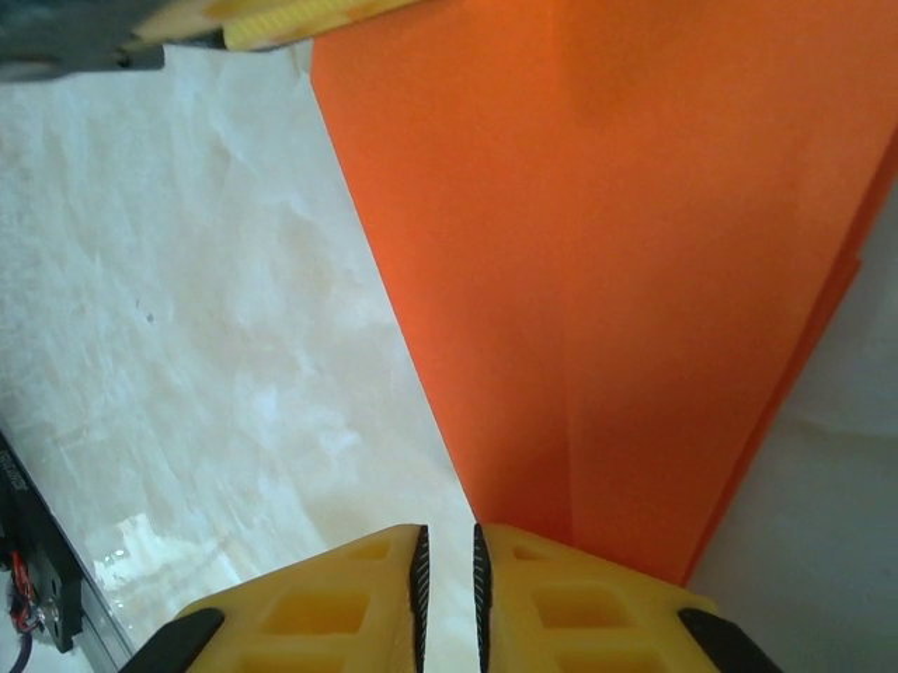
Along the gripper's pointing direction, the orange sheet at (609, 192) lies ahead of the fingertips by 1.1 cm.
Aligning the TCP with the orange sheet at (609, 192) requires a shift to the right.
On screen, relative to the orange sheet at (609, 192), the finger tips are lower.
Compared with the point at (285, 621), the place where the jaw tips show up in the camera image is higher.
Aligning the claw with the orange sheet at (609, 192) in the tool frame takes 2.2 cm right and 5.8 cm up.
